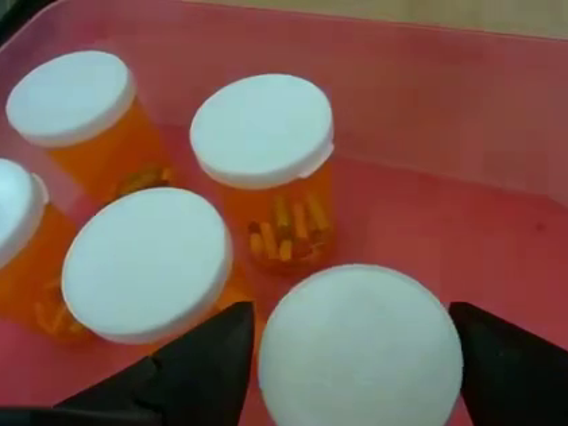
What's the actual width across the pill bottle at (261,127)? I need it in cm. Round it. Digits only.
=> 4
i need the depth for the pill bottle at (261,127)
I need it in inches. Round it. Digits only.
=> 5
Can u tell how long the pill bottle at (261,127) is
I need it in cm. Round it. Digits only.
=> 7
